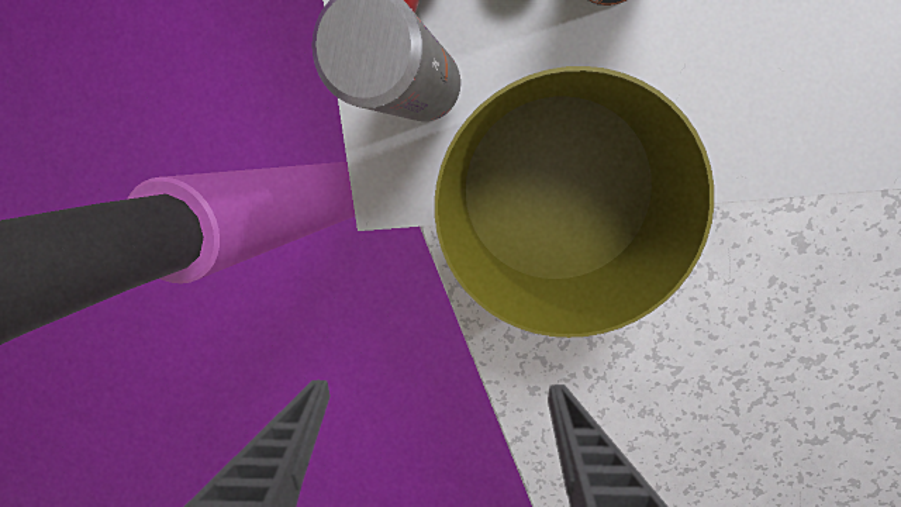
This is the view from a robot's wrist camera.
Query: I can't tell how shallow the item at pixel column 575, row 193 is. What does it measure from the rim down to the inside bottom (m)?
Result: About 0.104 m.
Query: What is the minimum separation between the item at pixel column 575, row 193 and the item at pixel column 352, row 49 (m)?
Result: About 0.027 m.
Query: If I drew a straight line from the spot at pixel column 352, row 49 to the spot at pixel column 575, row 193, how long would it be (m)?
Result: About 0.190 m.
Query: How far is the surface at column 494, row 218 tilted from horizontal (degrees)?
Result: About 0°.
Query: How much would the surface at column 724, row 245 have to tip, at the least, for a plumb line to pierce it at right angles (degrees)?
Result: About 0°.
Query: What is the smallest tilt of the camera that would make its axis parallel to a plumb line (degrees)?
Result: About 16°.
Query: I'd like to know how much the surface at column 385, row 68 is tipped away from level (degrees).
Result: About 0°.
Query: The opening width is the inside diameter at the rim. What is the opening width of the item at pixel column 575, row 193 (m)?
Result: About 0.135 m.
